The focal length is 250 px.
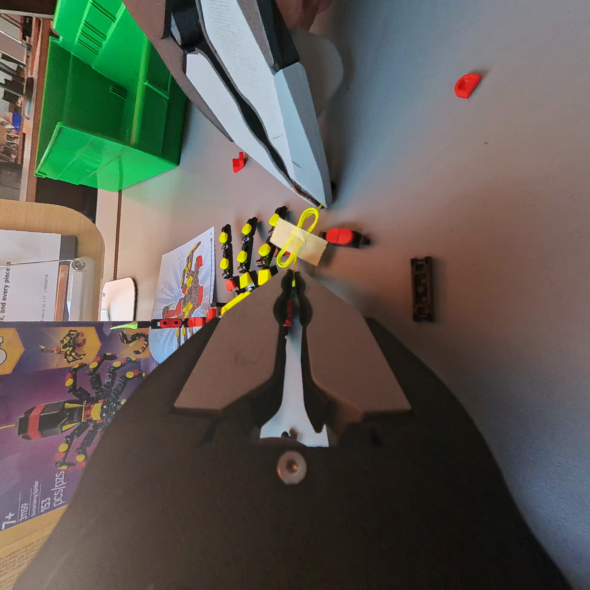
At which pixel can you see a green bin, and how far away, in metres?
(105, 105), 0.432 metres

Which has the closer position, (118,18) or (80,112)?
(118,18)

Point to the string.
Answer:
(298,236)

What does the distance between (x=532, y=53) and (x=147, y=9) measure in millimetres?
166

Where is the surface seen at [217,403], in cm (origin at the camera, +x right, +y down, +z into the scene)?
(-2.1, 2.9, 6.6)

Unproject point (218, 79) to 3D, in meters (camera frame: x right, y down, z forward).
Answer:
(-0.038, -0.106, 0.122)

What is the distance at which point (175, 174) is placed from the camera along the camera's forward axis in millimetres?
297

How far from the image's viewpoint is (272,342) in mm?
84

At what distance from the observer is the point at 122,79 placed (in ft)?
1.396

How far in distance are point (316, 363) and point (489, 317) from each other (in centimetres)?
7.4

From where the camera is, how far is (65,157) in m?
0.292

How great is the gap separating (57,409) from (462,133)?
327 millimetres

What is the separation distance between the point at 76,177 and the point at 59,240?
0.550 feet

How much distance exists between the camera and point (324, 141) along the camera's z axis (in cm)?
15.7

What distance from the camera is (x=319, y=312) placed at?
9.8cm

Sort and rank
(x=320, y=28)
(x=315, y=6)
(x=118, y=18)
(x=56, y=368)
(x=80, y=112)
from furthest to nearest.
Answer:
(x=80, y=112)
(x=118, y=18)
(x=56, y=368)
(x=320, y=28)
(x=315, y=6)

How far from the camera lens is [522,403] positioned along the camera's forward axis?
0.090 meters

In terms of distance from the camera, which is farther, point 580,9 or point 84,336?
point 84,336

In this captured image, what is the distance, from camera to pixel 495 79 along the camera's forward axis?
0.335 feet
